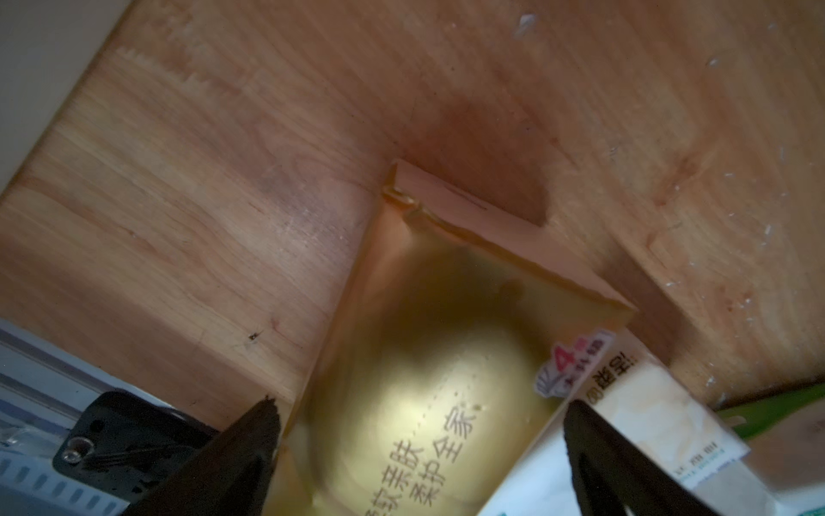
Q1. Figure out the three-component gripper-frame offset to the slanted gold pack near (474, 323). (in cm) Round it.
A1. 2 cm right; 4 cm up; 0 cm back

